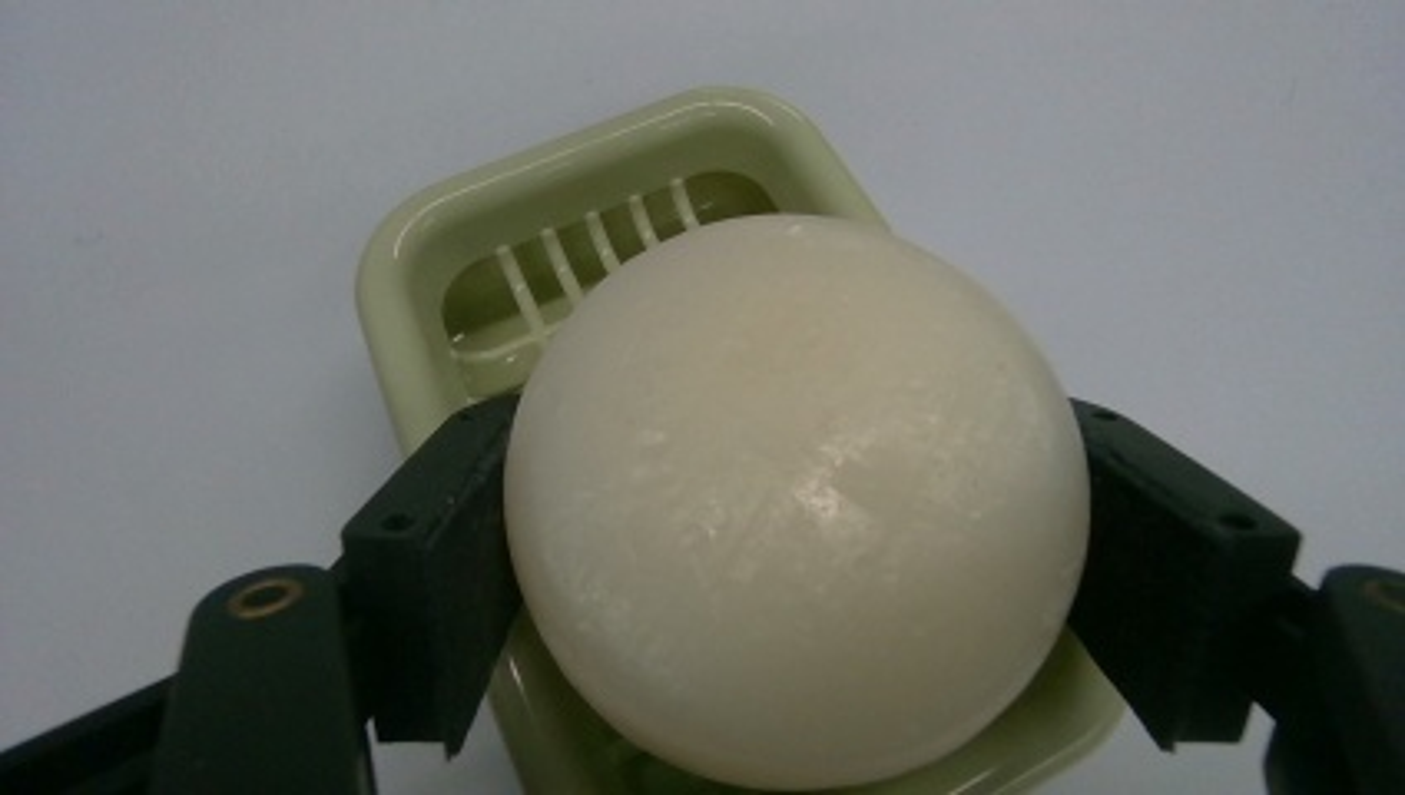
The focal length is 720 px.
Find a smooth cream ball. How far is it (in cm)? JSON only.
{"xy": [796, 472], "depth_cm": 6.7}
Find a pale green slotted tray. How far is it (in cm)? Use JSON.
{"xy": [498, 243], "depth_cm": 12.9}
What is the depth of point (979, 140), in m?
0.167
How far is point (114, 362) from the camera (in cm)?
14.4
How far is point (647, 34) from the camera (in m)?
0.178
